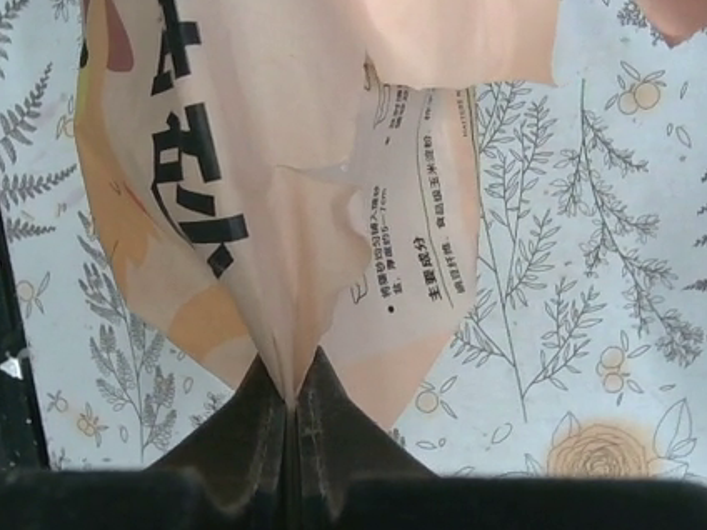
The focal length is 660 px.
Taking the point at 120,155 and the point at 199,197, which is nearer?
the point at 199,197

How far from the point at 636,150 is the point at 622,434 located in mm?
115

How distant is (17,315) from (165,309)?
0.495 ft

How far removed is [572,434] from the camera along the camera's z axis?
0.277 meters

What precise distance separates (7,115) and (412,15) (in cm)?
20.6

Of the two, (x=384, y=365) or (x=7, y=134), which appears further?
(x=7, y=134)

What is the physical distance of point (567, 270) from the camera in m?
0.272

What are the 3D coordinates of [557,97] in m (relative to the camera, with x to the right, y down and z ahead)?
(0.080, -0.066, 0.267)

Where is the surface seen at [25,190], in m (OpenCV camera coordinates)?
(-0.140, -0.032, 0.269)

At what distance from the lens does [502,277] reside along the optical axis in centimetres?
27.2

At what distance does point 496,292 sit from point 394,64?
6.09 inches

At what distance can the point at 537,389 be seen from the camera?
0.276 metres

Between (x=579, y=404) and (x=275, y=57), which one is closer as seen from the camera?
(x=275, y=57)

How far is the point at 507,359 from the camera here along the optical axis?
0.902 ft

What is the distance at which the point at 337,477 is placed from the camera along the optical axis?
7.7 cm

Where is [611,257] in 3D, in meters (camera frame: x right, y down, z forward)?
(0.103, -0.003, 0.272)

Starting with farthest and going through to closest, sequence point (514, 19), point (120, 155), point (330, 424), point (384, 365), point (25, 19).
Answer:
1. point (25, 19)
2. point (384, 365)
3. point (514, 19)
4. point (120, 155)
5. point (330, 424)

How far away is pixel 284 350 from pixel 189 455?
0.084ft

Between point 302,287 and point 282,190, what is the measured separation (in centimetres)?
1.6

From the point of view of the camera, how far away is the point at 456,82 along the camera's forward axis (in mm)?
145

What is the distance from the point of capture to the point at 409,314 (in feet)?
0.568

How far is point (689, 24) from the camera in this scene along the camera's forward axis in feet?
0.517

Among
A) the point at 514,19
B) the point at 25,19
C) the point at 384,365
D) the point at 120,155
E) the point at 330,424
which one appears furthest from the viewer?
the point at 25,19
